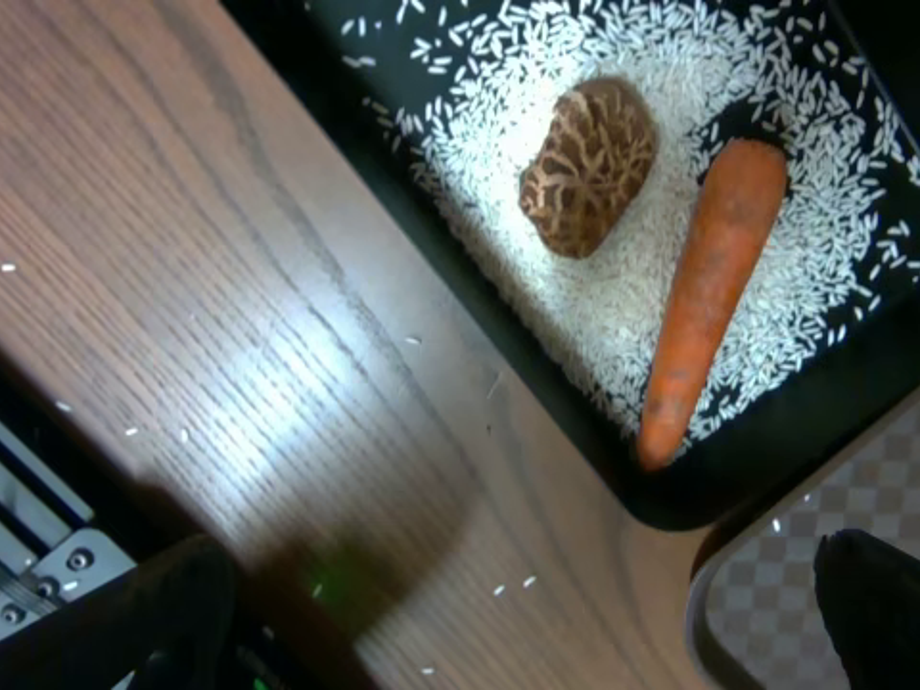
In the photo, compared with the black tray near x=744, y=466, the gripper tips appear lower.
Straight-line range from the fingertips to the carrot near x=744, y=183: 174 mm.
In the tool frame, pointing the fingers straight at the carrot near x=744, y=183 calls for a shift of 78 mm right and 27 mm up.
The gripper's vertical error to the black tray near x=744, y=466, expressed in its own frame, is 88 mm down.
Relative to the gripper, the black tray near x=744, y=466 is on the right.
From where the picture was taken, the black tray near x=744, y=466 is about 261 mm away.
